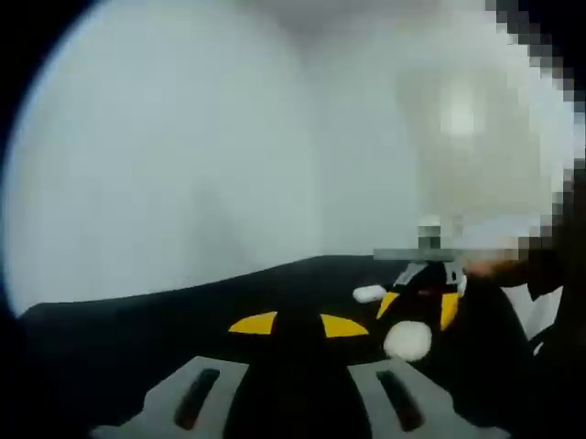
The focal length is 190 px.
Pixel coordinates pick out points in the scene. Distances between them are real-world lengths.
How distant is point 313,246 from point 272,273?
0.995 ft

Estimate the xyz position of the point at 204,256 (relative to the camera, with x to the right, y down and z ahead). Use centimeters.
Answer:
(-27.3, 9.0, 50.7)

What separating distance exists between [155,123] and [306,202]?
0.66 m

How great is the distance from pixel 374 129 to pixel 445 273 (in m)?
0.68

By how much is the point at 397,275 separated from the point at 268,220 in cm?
46.3

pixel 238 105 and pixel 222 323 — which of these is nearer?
pixel 222 323

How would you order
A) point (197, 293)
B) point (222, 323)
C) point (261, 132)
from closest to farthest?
point (222, 323), point (197, 293), point (261, 132)

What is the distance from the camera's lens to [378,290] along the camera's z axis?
0.31 meters

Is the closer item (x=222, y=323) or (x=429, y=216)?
(x=222, y=323)

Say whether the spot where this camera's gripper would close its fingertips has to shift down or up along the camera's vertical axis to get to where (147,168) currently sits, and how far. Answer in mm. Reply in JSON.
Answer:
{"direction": "up", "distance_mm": 201}

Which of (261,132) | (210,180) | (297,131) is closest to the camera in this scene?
(210,180)

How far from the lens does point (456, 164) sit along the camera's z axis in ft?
1.66

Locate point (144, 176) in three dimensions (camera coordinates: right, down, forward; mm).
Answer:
(-407, -127, 375)

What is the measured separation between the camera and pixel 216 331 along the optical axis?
228 millimetres

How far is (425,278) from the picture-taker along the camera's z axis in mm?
235

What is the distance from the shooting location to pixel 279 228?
72.6 cm

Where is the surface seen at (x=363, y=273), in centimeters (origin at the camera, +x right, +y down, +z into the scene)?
(17.4, 12.8, 49.0)

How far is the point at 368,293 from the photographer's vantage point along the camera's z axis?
0.31 meters

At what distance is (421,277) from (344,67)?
986mm

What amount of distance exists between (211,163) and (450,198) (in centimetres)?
82.1

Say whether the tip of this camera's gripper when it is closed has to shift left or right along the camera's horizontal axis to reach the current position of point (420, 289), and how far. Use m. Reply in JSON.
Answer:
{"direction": "right", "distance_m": 0.178}

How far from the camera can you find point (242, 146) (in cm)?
60.4

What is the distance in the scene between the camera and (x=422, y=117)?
554 mm

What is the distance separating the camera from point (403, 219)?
66.5 cm

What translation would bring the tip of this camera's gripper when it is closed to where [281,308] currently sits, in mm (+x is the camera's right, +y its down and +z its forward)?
(-28, 94, 190)

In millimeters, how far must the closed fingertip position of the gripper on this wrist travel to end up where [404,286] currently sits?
181

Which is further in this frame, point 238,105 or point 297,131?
point 297,131
